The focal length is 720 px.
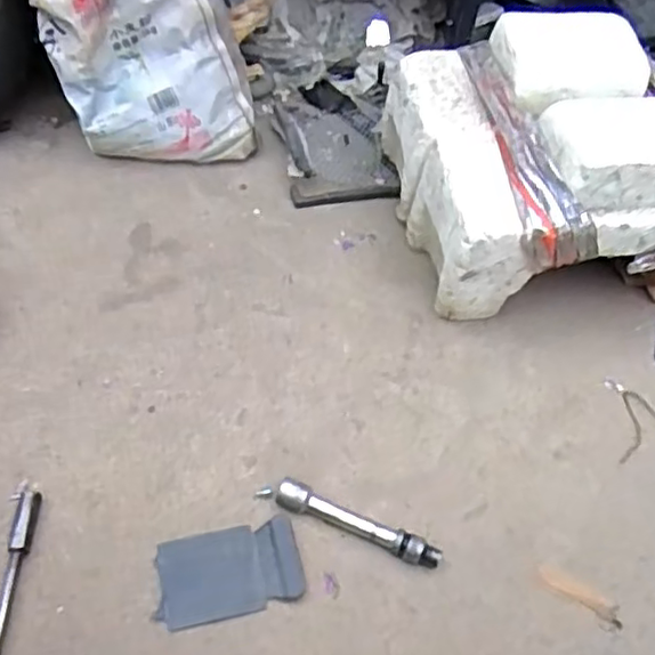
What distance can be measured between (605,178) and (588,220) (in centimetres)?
3.8

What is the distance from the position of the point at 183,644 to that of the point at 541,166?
48.8 cm

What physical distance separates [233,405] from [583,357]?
0.35 metres

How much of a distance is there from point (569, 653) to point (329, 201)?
1.637ft

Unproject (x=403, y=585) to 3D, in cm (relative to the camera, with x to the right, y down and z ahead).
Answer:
(5.9, 20.4, 56.6)

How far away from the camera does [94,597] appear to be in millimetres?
531

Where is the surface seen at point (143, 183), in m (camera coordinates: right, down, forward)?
(-0.207, -0.162, 0.796)

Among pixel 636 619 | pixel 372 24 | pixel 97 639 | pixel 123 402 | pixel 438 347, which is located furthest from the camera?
pixel 372 24

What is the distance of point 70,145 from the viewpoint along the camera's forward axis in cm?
83.7

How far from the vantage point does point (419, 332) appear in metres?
0.71

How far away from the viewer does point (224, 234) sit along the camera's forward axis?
0.77 meters

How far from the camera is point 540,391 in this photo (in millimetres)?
685

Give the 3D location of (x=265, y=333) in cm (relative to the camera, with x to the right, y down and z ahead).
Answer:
(-6.1, 0.6, 69.3)

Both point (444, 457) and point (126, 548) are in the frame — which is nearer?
point (126, 548)

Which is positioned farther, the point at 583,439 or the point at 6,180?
the point at 6,180

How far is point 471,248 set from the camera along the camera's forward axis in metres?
0.63

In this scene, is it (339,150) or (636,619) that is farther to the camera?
(339,150)

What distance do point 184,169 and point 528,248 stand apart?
1.316 feet

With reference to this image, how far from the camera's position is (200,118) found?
79.0cm

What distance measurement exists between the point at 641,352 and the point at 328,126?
1.450 feet

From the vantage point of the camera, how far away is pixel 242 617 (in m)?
0.53

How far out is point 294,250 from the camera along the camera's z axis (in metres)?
0.76

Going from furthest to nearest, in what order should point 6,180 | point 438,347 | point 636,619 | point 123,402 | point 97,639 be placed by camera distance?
1. point 6,180
2. point 438,347
3. point 123,402
4. point 636,619
5. point 97,639
